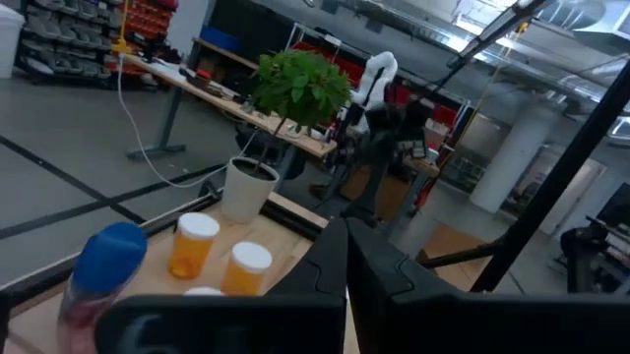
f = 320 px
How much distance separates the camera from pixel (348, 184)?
293.6 centimetres.
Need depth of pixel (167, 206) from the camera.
Somewhere near 233.9 centimetres.
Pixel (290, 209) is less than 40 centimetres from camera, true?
no
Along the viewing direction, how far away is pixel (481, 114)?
Looks like 496.3 centimetres.
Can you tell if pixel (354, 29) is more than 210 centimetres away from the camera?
yes
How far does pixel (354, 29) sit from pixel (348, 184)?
309.5 centimetres
